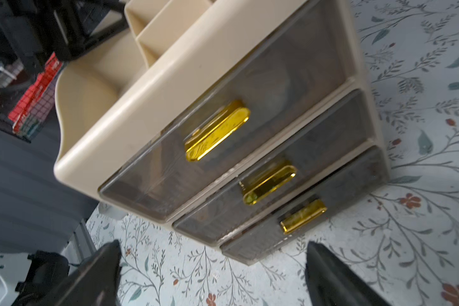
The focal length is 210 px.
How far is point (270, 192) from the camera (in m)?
0.18
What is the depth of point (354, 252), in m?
0.23
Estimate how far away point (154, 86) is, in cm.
11.6
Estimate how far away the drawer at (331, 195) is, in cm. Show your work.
True span ~ 18.5 cm
Edge pixels: (235, 259), (384, 161)
Span in the image = sqrt((384 - 235)**2 + (259 - 161)**2) = 178 px
Distance from the camera = focal length * true span / span in the image = 210 * 18.5 / 178 = 21.8 cm
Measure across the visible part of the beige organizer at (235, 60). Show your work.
True span ~ 25.7 cm
Edge pixels: (56, 97), (370, 97)
Span in the image = 370 - 56 = 314 px
